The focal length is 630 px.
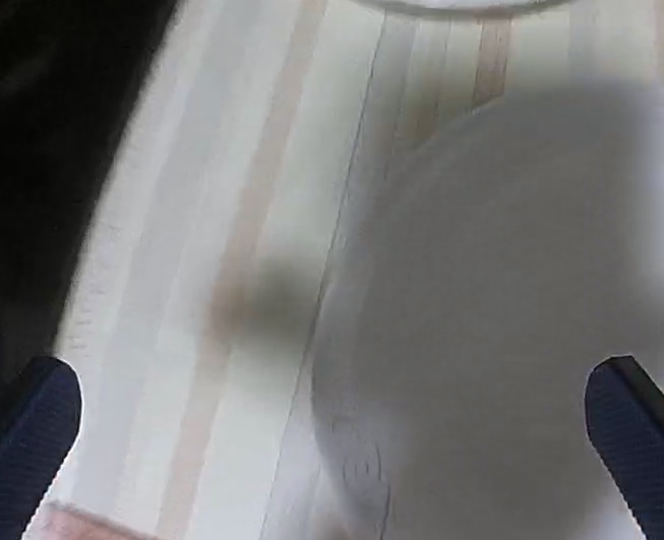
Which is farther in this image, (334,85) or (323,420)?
(334,85)

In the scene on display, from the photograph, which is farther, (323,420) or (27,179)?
(27,179)

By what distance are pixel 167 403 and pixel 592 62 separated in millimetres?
246

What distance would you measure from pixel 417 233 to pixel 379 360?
5.1cm

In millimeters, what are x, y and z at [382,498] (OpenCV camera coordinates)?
(18, 82, 211)

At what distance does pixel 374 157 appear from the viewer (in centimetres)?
26.9

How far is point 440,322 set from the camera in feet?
0.780

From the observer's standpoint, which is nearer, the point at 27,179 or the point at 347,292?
the point at 347,292

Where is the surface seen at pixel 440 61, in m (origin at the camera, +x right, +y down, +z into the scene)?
(0.051, -0.096, 0.275)

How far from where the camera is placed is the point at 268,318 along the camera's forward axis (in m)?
0.259

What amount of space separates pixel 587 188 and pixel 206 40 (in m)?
0.198

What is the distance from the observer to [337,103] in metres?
0.278

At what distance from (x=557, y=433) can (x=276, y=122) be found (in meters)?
0.182

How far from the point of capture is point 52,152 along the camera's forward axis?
29.0 centimetres

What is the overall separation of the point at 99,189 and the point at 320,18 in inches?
5.43

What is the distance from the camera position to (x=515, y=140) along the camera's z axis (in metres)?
0.245

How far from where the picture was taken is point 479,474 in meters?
0.225

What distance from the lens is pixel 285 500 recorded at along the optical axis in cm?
24.0

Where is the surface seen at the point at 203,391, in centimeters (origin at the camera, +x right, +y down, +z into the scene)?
(-5.3, 5.2, 25.5)

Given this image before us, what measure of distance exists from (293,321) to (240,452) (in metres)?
0.059

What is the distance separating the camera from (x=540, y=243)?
0.245 meters
